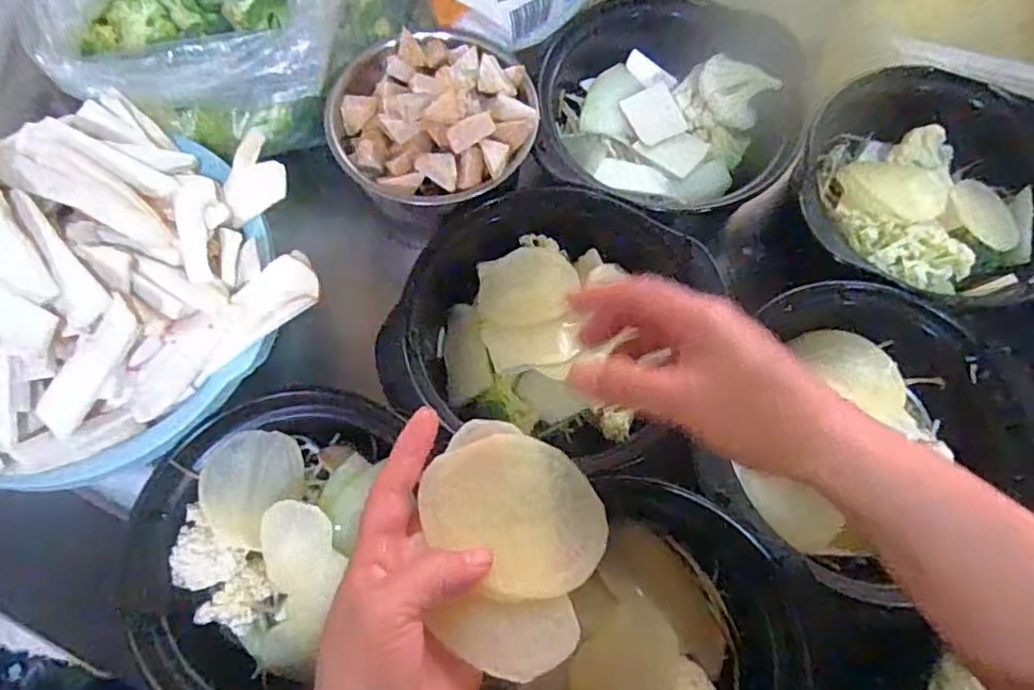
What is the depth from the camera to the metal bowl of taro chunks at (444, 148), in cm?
43.7
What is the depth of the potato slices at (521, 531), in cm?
27.6
